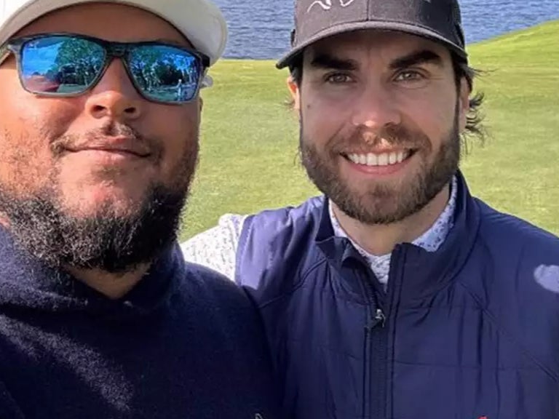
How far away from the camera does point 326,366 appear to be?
1.98 metres

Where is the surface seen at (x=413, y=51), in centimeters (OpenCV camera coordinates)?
(31, -37, 210)

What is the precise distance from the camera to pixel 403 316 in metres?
1.93

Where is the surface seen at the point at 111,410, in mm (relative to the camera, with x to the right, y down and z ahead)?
(-307, 369, 1620)

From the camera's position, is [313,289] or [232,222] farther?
[232,222]

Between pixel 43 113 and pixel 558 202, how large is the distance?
487 centimetres

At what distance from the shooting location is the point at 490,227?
6.77 ft

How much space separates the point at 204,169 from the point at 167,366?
16.7 feet

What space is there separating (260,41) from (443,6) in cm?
2134

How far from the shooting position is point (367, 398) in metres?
1.91

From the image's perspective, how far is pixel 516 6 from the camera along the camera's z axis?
94.4 ft

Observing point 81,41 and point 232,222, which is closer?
point 81,41

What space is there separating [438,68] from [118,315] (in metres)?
0.97

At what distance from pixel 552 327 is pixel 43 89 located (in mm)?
1157

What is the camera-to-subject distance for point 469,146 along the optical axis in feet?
23.6

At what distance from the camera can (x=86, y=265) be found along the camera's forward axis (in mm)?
1751

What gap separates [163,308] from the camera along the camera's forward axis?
1.84 m

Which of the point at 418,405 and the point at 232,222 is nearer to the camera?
the point at 418,405

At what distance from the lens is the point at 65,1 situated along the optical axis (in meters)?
1.84

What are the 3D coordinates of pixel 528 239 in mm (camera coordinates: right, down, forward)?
(549, 67, 2003)

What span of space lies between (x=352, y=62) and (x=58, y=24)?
0.69 m
